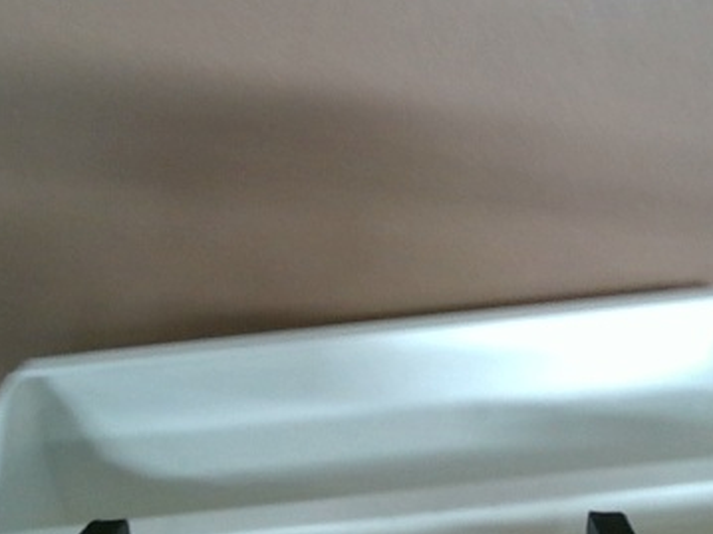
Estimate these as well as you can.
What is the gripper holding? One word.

Nothing

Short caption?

White tray-like object against brown surface

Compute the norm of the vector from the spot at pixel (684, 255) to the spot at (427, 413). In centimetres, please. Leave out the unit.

10.7

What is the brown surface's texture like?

It looks mostly smooth and plain, with soft, blurry shadows across it.

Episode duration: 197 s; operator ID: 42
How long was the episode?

197 s

